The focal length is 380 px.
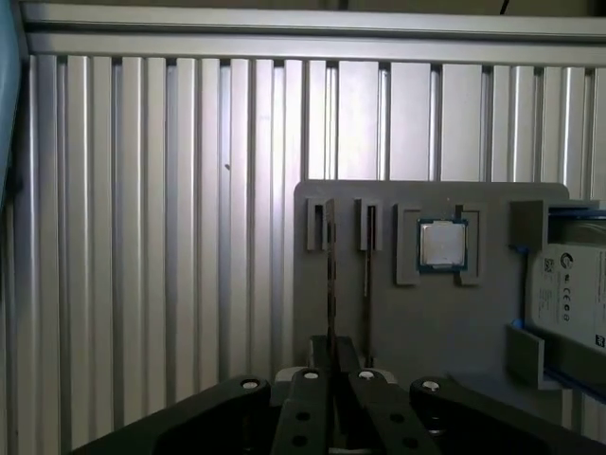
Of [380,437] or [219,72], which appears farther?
[219,72]

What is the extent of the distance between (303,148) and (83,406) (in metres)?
0.255

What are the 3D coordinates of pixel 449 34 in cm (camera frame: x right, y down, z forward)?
(10.9, -14.7, 27.7)

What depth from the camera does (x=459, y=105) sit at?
280 millimetres

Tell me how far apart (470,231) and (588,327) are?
0.089m

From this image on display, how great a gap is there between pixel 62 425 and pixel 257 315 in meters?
0.170

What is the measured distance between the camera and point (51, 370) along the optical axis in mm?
279

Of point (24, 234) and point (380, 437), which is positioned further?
point (24, 234)

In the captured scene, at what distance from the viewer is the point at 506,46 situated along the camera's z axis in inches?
11.01

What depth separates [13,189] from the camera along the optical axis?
27.3 cm

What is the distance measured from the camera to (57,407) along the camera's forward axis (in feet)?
0.916

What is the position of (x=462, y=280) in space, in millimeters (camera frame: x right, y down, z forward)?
(114, 35, 267)

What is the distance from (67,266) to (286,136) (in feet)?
0.622

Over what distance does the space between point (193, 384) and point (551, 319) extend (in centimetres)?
25.7

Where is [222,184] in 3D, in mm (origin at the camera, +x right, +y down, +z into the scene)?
(-61, -35, 278)

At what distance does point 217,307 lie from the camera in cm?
28.0

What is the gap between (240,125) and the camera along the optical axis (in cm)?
27.7

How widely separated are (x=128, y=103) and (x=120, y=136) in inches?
0.98

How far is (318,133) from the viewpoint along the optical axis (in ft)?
0.913

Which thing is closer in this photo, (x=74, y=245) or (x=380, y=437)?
(x=380, y=437)

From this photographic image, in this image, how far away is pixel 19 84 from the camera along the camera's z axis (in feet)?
0.822
